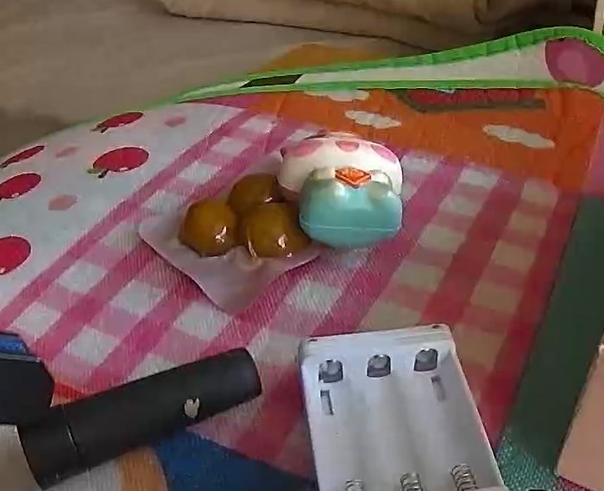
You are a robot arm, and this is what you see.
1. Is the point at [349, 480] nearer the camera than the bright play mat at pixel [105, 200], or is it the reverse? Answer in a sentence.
In the comparison between the point at [349, 480] and the bright play mat at pixel [105, 200], the closer to the camera is the point at [349, 480].
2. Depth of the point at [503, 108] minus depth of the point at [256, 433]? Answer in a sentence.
From the camera, the point at [503, 108] is more distant than the point at [256, 433] by 17.8cm.
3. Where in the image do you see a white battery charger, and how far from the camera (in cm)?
[407, 443], 15.3cm
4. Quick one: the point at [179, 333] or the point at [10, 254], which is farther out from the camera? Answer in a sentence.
Comparing the point at [179, 333] and the point at [10, 254], the more distant object is the point at [10, 254].
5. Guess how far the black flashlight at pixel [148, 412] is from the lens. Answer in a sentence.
From the look of it, the black flashlight at pixel [148, 412] is 17.4cm from the camera.
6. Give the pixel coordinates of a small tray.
[235, 269]
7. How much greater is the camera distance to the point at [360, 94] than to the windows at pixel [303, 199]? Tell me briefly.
I can't find the windows in this picture.
